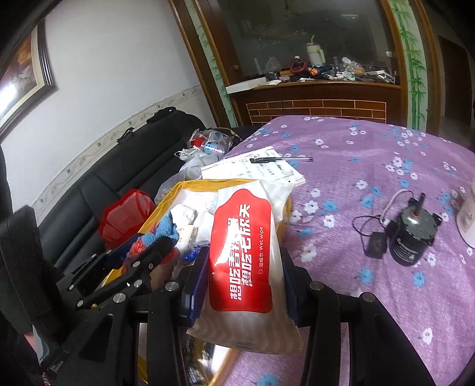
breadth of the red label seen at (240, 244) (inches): 1.4
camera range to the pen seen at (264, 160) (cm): 40.9
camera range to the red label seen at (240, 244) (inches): 4.1
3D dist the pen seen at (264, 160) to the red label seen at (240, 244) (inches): 13.1
